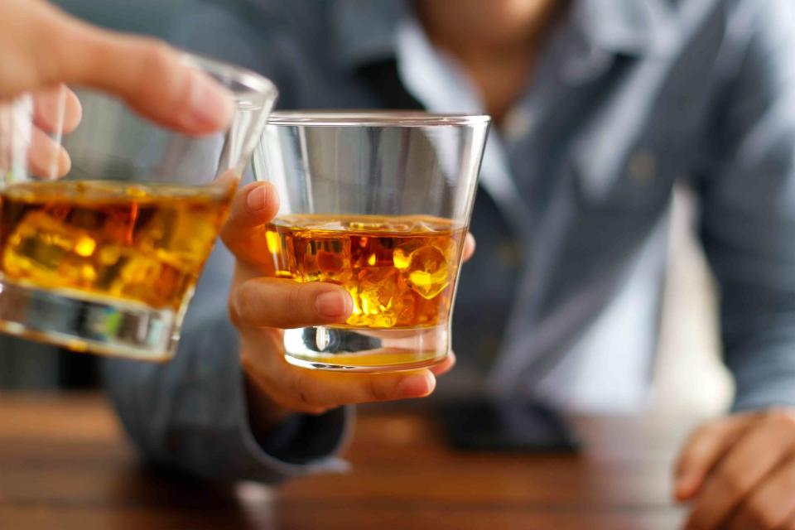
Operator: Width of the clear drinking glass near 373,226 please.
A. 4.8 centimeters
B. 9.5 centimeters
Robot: B.
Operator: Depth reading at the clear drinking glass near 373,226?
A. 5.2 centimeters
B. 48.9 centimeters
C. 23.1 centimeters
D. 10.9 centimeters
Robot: B.
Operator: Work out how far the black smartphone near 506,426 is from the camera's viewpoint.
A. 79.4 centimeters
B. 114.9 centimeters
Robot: A.
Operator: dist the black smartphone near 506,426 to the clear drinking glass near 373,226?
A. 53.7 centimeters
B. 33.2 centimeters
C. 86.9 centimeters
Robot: B.
